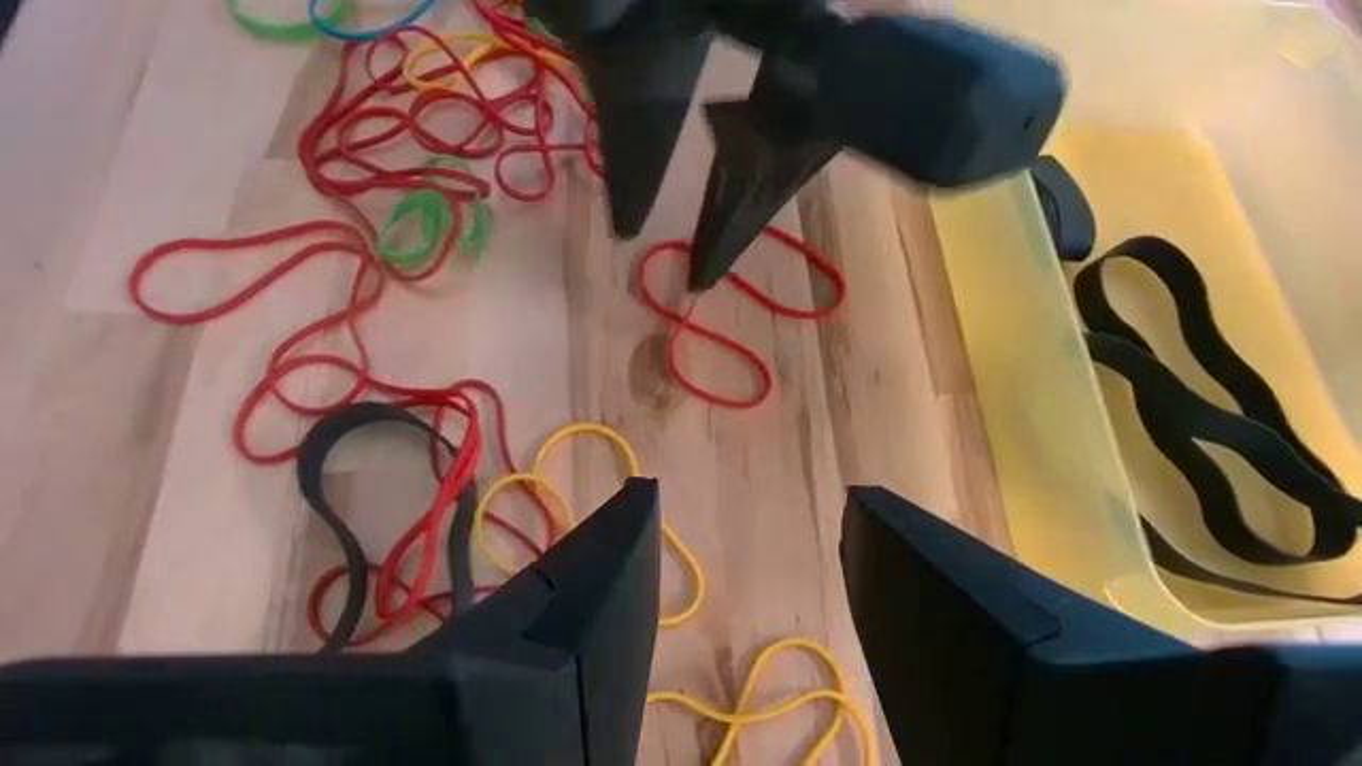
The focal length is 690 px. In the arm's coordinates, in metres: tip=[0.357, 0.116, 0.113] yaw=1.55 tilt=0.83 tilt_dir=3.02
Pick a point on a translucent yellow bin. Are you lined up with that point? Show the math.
Translucent yellow bin: at (1207, 137)
Spot straight below the gripper: (688, 612)
Gap right in the image ≈ 0.266 m
Gap up in the image ≈ 0.237 m
Image right, in the arm's axes = (cos(yaw), sin(yaw)) = (cos(1.55), sin(1.55)) = (0.021, 1.000)
Image up, in the arm's axes = (-sin(yaw), cos(yaw)) = (-1.000, 0.021)
Move = gap right × image right + gap up × image up = 0.266 × (0.021, 1.000) + 0.237 × (-1.000, 0.021) = (-0.231, 0.271) m
Target = tip + move = (0.357, 0.116) + (-0.231, 0.271) = (0.126, 0.387) m
Distance to move = √((-0.231)² + 0.271²) = 0.356 m
Lined up (within 0.02 m)? 0.356 ≥ 0.02, so no
